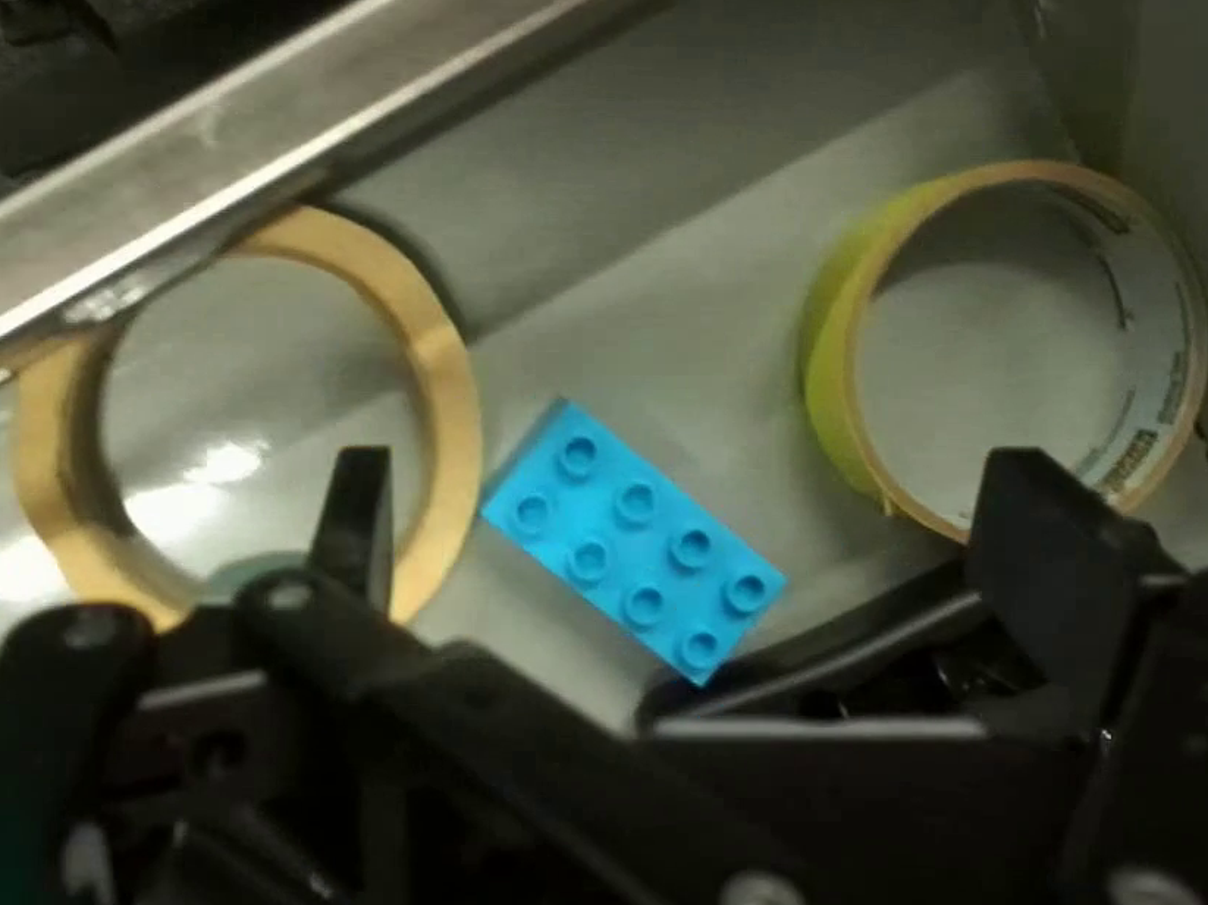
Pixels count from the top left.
[request] Is the light-blue Lego brick at column 636, row 539 more than 2 cm in width? (yes/no)
[reply] yes
[request] left or right: which way does the yellow tape roll at column 843, row 345 go to reach the light-blue Lego brick at column 636, row 539?
[reply] left
[request] To be placed on the yellow tape roll at column 843, row 345, does the light-blue Lego brick at column 636, row 539 have to go down or up in the frame?
[reply] up
